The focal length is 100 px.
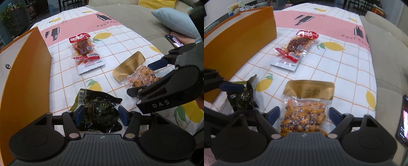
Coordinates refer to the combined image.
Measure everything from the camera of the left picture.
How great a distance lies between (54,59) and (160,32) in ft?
1.455

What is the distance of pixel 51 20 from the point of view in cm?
51.8

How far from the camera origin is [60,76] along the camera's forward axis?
211mm

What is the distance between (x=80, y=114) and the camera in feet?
0.356

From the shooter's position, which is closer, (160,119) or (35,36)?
(160,119)

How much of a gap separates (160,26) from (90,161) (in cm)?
56.9

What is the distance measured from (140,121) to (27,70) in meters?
0.170

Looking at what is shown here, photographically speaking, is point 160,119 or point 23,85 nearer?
point 160,119

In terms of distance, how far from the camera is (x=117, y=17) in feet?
1.381

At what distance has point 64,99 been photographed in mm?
178

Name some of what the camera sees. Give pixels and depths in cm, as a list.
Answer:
- tablecloth [127,42]: 26.4 cm
- crinkly black foil snack bag [99,113]: 13.3 cm
- orange box [29,71]: 12.1 cm
- red-labelled meat snack [84,49]: 22.7 cm

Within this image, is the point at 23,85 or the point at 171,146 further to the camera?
the point at 23,85

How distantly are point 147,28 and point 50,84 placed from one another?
0.435 metres

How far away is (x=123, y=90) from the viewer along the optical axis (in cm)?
18.0

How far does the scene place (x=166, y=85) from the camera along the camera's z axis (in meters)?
0.082

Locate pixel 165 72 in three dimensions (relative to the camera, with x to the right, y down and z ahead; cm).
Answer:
(15.5, -3.4, 19.8)

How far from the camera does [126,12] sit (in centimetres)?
48.0

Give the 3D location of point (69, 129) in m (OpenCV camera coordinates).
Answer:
(-0.027, 0.035, 0.067)
